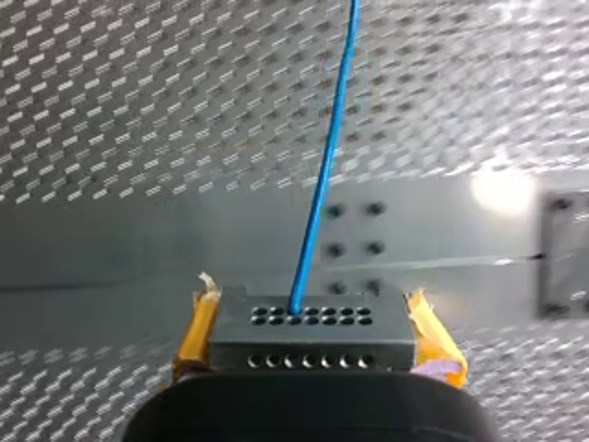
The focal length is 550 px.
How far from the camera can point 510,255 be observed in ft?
1.403

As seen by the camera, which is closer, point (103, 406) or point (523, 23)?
point (523, 23)

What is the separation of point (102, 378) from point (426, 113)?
1.071 ft

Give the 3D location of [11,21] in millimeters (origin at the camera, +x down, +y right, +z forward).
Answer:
(-145, -206, 412)

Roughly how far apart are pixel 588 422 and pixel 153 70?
0.438 meters

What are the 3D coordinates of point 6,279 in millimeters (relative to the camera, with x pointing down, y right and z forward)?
(45, -224, 435)

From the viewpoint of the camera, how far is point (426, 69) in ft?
1.350

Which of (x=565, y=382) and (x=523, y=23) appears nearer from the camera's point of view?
(x=523, y=23)

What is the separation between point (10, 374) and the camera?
17.43 inches

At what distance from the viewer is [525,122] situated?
415 mm

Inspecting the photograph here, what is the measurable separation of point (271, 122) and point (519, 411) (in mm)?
303

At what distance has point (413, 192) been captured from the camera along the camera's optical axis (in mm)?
423

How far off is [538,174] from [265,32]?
23.0cm

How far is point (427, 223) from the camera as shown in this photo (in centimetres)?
42.5

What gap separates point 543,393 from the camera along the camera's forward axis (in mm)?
440

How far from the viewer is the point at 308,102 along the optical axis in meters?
0.417

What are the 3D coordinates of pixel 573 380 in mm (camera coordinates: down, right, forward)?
(127, 222, 438)

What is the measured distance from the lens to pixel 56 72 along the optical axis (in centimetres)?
41.6

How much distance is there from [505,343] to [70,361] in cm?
34.5

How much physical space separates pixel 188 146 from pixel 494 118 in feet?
0.754
